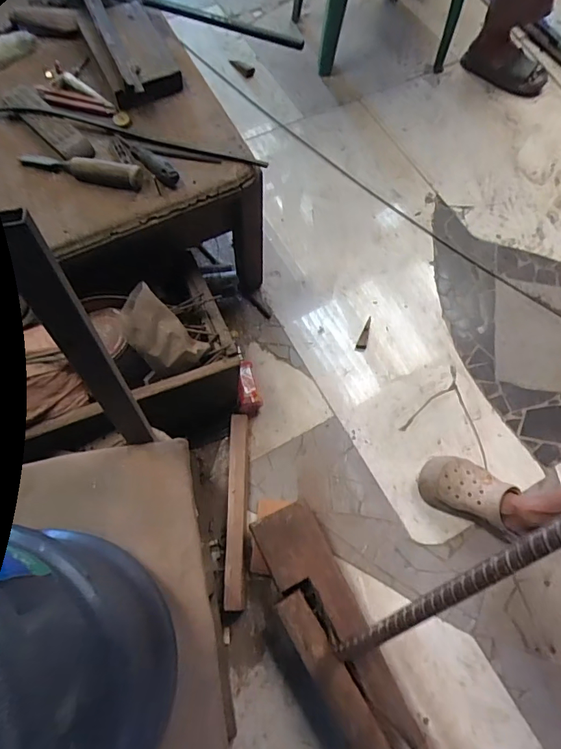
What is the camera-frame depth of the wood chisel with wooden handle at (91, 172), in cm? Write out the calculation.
Edges: (18, 159), (147, 180)
True span parallel to the image plane ≈ 21.0 cm
Apparent span = sqrt((147 - 18)^2 + (180 - 159)^2) = 131 px
Focal length ≈ 460 px
Depth = focal length * true span / apparent span = 460 * 21.0 / 131 = 73.7 cm
